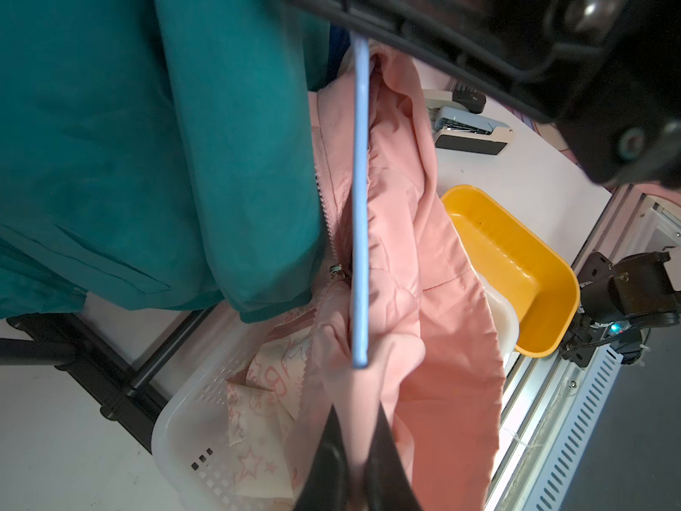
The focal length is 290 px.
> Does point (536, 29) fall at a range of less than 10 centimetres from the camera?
Yes.
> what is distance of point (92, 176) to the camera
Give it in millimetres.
Somewhere near 128 millimetres.
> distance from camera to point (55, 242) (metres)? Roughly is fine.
0.15 metres from the camera.
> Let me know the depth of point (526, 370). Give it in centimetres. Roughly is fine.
Maybe 43 centimetres.
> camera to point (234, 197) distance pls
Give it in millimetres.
It's about 120 millimetres away.
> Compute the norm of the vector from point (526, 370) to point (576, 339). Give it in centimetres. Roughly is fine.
My estimate is 10 centimetres.
